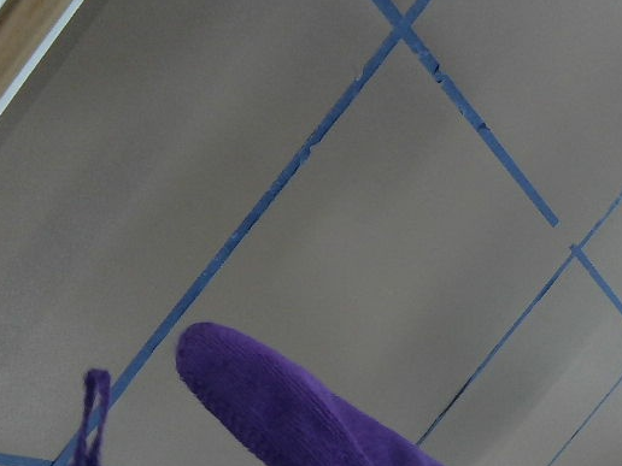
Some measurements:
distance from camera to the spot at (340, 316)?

It's 19.4 inches away.

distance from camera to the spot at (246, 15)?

It's 12.8 inches away.

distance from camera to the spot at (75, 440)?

It's 16.1 inches away.

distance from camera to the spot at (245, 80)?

It's 13.6 inches away.

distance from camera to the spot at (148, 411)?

It's 17.0 inches away.

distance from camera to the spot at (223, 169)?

It's 14.4 inches away.

